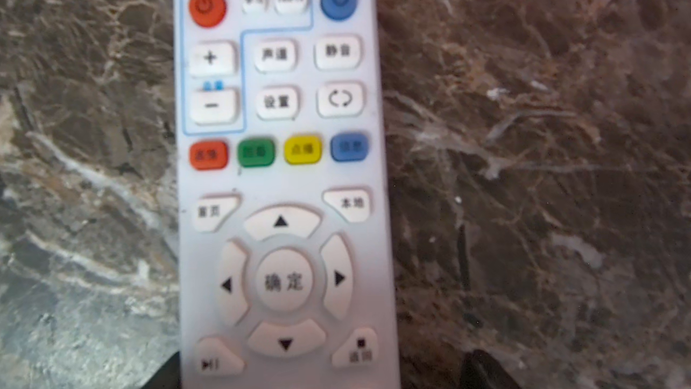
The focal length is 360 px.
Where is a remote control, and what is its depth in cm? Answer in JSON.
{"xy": [291, 371], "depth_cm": 7.5}
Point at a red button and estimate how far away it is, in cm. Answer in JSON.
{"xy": [205, 2], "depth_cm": 8.4}
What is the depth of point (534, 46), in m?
0.103
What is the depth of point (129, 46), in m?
0.101
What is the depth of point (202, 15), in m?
0.083
